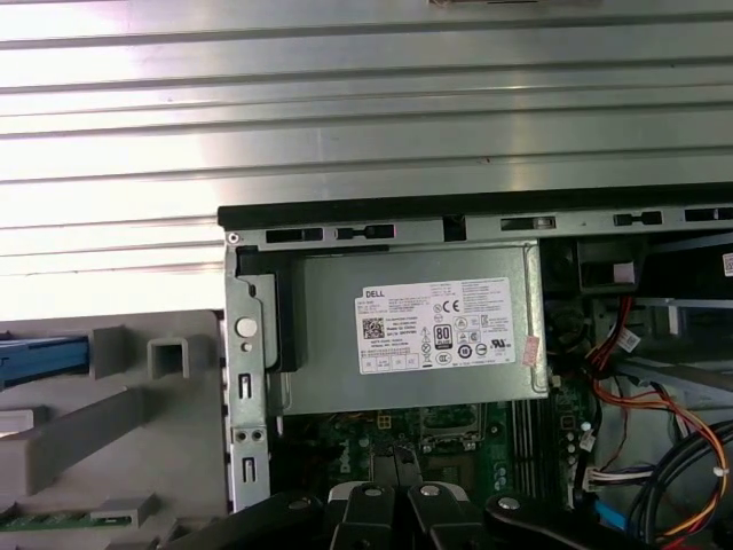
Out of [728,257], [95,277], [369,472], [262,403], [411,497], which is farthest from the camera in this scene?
[95,277]

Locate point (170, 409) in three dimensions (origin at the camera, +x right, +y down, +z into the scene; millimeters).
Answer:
(-160, 105, 366)

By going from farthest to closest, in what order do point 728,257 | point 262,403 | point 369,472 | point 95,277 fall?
point 95,277
point 369,472
point 728,257
point 262,403

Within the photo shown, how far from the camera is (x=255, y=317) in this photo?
8.06 inches

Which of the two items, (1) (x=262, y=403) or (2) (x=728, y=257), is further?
(2) (x=728, y=257)

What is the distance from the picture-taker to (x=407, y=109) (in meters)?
0.384

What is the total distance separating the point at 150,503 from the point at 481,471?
264 millimetres

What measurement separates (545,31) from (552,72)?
37 millimetres

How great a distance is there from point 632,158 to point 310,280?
0.322 metres

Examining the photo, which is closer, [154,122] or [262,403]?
[262,403]

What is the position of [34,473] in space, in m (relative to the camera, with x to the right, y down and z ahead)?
(-0.171, 0.100, 0.231)

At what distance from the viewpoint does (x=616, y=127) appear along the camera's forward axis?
386 millimetres

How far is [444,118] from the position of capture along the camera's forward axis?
15.14 inches

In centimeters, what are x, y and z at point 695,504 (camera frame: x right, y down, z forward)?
(27.7, 18.9, 37.7)

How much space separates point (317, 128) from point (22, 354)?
0.867 ft

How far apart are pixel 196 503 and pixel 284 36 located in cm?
39.5

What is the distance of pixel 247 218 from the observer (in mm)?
209

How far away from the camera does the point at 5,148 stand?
14.86 inches

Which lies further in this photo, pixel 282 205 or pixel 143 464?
pixel 143 464

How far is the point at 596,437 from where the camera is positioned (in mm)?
349

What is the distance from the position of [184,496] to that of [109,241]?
0.719ft

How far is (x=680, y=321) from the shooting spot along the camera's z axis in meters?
0.370

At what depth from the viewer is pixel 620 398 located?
1.088 ft
